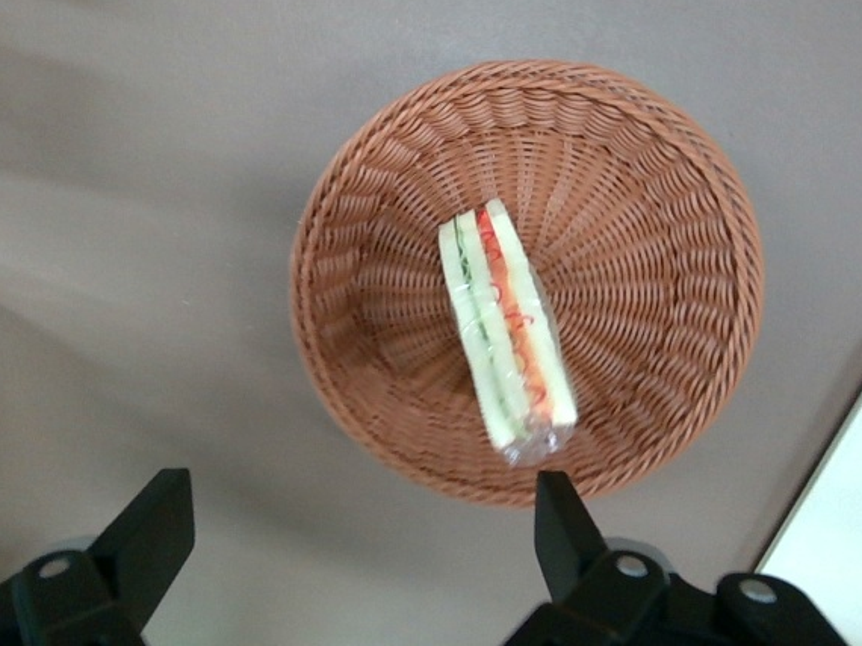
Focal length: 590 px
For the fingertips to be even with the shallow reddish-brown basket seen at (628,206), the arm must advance 23.8 cm.
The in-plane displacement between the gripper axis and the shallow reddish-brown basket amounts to 15.6 cm to the right and 7.0 cm up.
